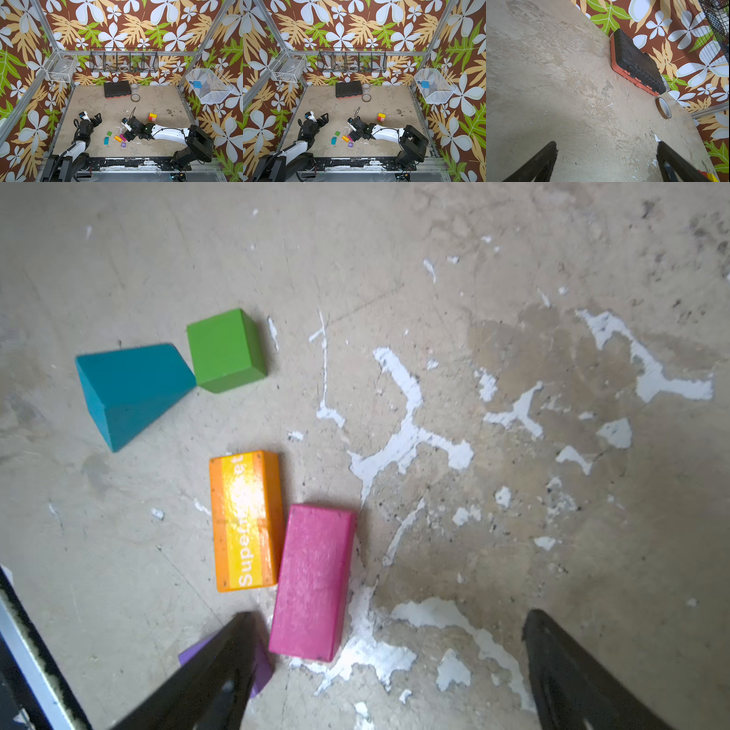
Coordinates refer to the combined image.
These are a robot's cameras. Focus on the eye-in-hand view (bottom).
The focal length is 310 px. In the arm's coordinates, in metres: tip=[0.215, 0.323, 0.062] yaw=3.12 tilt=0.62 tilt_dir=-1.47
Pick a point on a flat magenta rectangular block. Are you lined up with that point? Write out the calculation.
Flat magenta rectangular block: at (314, 581)
Spot straight below the gripper: (394, 585)
Gap right in the picture ≈ -0.034 m
Gap up in the picture ≈ 0.005 m
Picture right, in the arm's axes = (cos(yaw), sin(yaw)) = (cos(3.12), sin(3.12)) = (-1.000, 0.022)
Picture up, in the arm's axes = (-sin(yaw), cos(yaw)) = (-0.022, -1.000)
Move = gap right × picture right + gap up × picture up = -0.034 × (-1.000, 0.022) + 0.005 × (-0.022, -1.000) = (0.034, -0.006) m
Goal = tip + move = (0.215, 0.323) + (0.034, -0.006) = (0.249, 0.317) m
Distance to move = √(0.034² + (-0.006)²) = 0.035 m
Lined up (within 0.02 m)? 0.035 ≥ 0.02, so no
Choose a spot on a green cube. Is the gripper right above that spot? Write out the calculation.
Green cube: at (226, 351)
Spot straight below the gripper: (394, 585)
Gap right in the picture ≈ -0.080 m
Gap up in the picture ≈ 0.106 m
Picture right, in the arm's axes = (cos(yaw), sin(yaw)) = (cos(3.12), sin(3.12)) = (-1.000, 0.022)
Picture up, in the arm's axes = (-sin(yaw), cos(yaw)) = (-0.022, -1.000)
Move = gap right × picture right + gap up × picture up = -0.080 × (-1.000, 0.022) + 0.106 × (-0.022, -1.000) = (0.078, -0.108) m
Goal = tip + move = (0.215, 0.323) + (0.078, -0.108) = (0.293, 0.215) m
Distance to move = √(0.078² + (-0.108)²) = 0.133 m
Lined up (within 0.02 m)? 0.133 ≥ 0.02, so no
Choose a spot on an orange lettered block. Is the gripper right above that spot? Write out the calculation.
Orange lettered block: at (244, 520)
Spot straight below the gripper: (394, 585)
Gap right in the picture ≈ -0.068 m
Gap up in the picture ≈ 0.030 m
Picture right, in the arm's axes = (cos(yaw), sin(yaw)) = (cos(3.12), sin(3.12)) = (-1.000, 0.022)
Picture up, in the arm's axes = (-sin(yaw), cos(yaw)) = (-0.022, -1.000)
Move = gap right × picture right + gap up × picture up = -0.068 × (-1.000, 0.022) + 0.030 × (-0.022, -1.000) = (0.067, -0.031) m
Goal = tip + move = (0.215, 0.323) + (0.067, -0.031) = (0.282, 0.292) m
Distance to move = √(0.067² + (-0.031)²) = 0.074 m
Lined up (within 0.02 m)? 0.074 ≥ 0.02, so no
